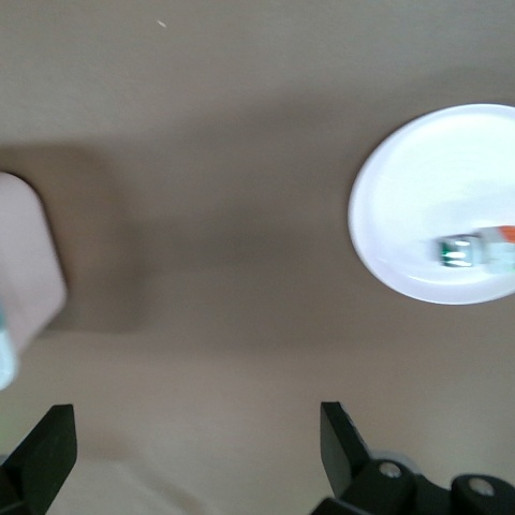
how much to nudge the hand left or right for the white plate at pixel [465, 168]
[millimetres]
Estimate: 222 mm right.
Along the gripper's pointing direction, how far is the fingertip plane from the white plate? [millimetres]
209 mm in the pointing direction.
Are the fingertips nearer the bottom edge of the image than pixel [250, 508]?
No.
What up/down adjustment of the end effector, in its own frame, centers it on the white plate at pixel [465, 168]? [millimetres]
It's 115 mm up.
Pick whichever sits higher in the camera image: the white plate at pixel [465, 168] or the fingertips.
The white plate at pixel [465, 168] is higher in the camera image.
